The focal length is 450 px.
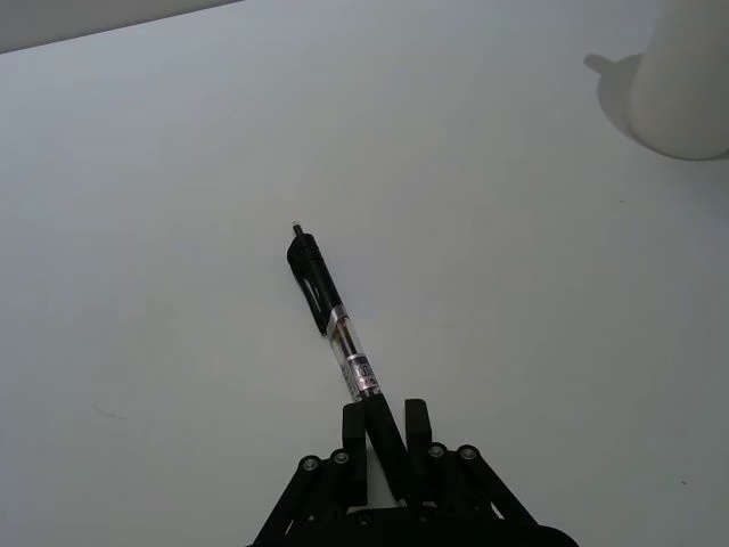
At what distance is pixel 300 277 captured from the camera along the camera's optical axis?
0.21 m

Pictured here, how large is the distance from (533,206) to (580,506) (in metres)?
0.14

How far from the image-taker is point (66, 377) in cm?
19.1

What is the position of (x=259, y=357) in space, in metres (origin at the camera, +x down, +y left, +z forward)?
(0.039, 0.046, 0.194)

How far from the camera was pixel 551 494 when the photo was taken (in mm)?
166

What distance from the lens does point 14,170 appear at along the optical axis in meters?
0.25

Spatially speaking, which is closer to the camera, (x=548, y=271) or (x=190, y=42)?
(x=548, y=271)

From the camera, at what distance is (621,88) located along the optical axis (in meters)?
0.27

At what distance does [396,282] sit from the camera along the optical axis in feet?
0.69

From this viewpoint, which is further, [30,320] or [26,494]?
[30,320]

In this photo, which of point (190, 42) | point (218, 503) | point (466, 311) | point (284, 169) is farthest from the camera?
point (190, 42)

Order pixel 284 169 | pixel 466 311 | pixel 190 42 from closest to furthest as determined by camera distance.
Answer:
pixel 466 311, pixel 284 169, pixel 190 42

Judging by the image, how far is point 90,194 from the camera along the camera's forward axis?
239mm

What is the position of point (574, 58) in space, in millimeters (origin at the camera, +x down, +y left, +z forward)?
(-135, -135, 288)

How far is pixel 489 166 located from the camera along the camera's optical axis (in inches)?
9.57

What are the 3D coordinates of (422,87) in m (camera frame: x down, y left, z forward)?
(-0.111, -0.035, 0.277)

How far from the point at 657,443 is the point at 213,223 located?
21.9cm

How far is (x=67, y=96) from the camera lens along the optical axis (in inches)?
10.92

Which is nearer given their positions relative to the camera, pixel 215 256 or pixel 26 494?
pixel 26 494

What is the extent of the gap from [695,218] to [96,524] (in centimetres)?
29.7

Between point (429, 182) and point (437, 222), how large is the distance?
0.085 feet

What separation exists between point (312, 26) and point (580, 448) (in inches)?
11.83

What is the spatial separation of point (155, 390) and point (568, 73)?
29.3 cm
